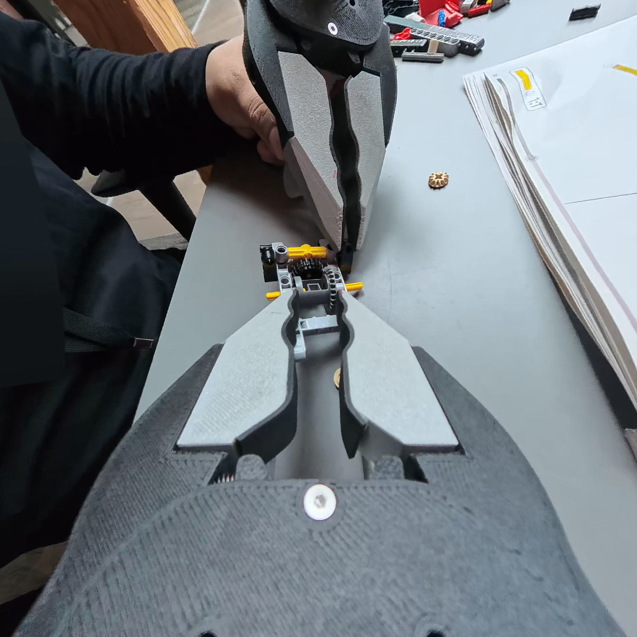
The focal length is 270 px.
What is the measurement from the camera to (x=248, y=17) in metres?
0.13

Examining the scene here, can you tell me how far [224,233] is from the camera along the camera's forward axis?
0.784ft

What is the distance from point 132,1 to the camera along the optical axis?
58.6 centimetres

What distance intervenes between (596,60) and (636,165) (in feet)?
0.32

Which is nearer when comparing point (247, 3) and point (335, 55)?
point (247, 3)

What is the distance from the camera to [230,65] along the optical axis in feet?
0.63

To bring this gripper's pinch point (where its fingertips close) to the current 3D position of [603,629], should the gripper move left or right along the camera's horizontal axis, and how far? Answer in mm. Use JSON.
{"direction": "right", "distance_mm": 43}

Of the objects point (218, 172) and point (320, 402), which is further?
point (218, 172)

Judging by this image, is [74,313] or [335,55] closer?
[335,55]

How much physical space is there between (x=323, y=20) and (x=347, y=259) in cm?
12.3

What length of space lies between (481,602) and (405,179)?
0.21 meters

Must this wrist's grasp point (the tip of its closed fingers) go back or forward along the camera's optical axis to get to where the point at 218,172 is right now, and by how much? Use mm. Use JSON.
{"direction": "forward", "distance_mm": 129}

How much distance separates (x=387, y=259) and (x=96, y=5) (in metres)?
0.94

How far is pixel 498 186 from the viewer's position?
0.553 ft

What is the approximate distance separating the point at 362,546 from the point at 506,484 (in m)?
0.04

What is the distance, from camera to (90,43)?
0.65 m

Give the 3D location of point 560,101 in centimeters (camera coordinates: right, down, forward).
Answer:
(15.4, -13.8, 17.0)

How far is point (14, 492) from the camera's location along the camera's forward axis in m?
0.18

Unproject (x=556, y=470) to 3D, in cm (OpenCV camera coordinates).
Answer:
(9.9, 6.3, 11.1)

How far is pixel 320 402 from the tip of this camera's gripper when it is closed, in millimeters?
63

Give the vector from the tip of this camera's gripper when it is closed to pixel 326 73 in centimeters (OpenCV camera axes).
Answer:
(0.5, -13.6, 1.1)

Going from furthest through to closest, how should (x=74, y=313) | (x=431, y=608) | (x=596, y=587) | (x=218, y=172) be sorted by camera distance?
1. (x=218, y=172)
2. (x=74, y=313)
3. (x=596, y=587)
4. (x=431, y=608)

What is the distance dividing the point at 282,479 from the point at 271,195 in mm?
219

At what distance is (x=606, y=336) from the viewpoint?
111 millimetres

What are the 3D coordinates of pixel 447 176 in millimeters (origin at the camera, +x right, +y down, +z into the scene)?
(86, -95, 179)

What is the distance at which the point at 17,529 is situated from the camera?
0.641ft

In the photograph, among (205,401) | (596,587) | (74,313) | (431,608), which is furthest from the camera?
(74,313)
